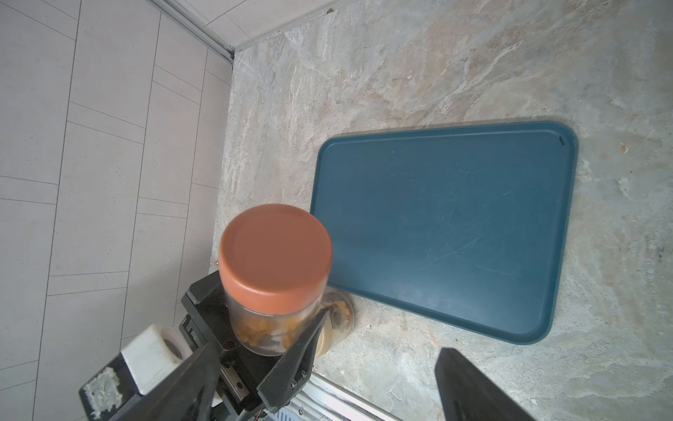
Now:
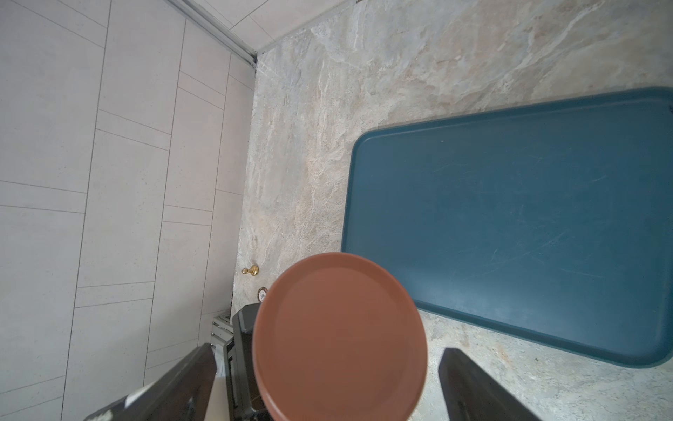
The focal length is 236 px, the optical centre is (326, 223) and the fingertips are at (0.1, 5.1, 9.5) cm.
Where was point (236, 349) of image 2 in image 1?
[194, 319]
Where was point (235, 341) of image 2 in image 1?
[191, 315]
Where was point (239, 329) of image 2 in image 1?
[191, 304]
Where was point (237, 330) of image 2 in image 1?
[190, 305]
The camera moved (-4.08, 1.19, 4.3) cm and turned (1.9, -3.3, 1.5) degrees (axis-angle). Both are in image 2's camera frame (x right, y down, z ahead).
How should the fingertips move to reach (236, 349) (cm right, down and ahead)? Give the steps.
Match in image 1: (194, 319)
Lens distortion: small
With the camera's turn undone = (194, 319) rotated by (-1.9, 3.3, -1.5) degrees = (212, 328)
Disparity in x = 212 - 236 = -24 px
Pixels from centre = 212 - 326 = -114 px
Depth = (focal length * move right - pixels from centre * move ahead) / disparity = (236 * (-4.08) - (-114) * 4.3) / (-24) = (-962.88 - (-490.2)) / (-24) = -472.68 / (-24) = 19.7 cm
Right of the camera ~ -7.4 cm
Down from the camera ~ 9.8 cm
From the fingertips = (right, down, depth) - fingertips = (-7.4, 9.8, 19.7) - (0.1, 5.1, 9.5) = (-7.5, 4.7, 10.2) cm
Would closing now pinch that exact spot? no
